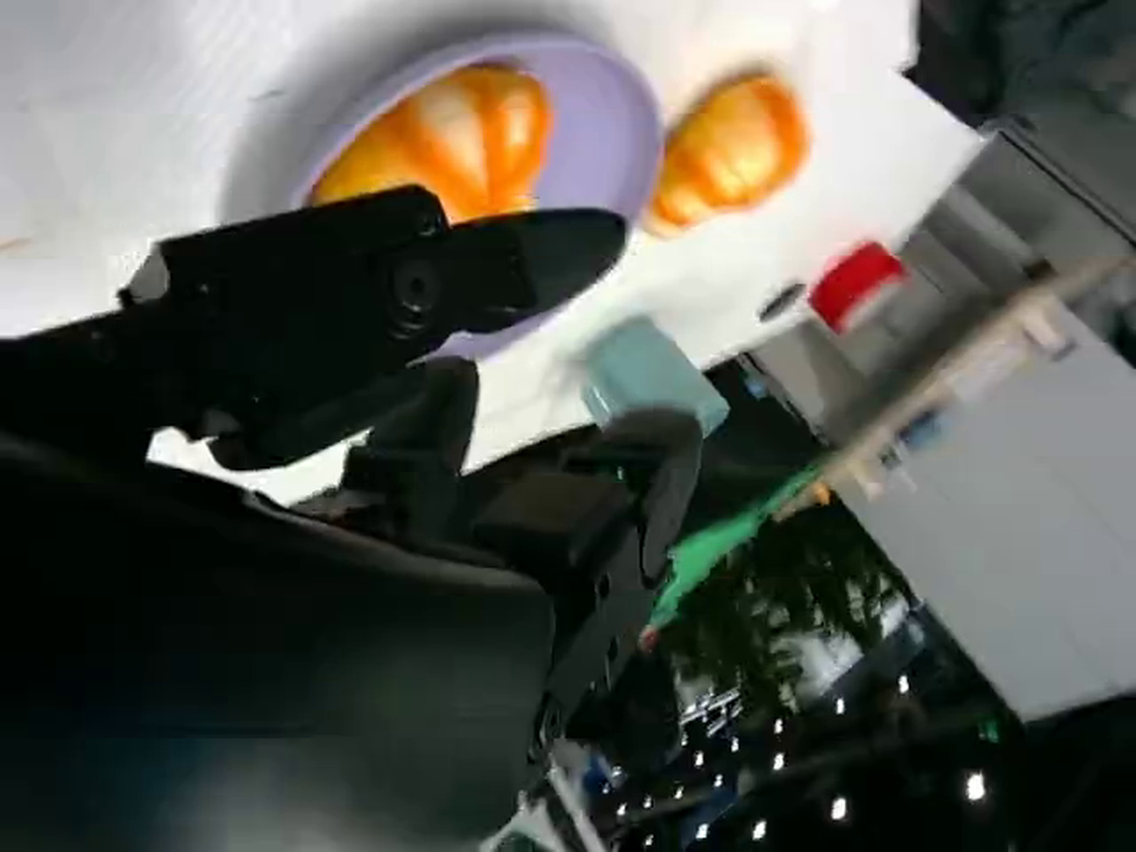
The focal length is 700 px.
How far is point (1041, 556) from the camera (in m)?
2.281
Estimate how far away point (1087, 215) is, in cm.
178.2
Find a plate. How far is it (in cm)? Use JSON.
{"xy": [613, 125], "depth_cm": 31.2}
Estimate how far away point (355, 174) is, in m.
0.241
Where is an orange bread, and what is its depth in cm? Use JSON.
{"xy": [728, 146], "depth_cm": 35.0}
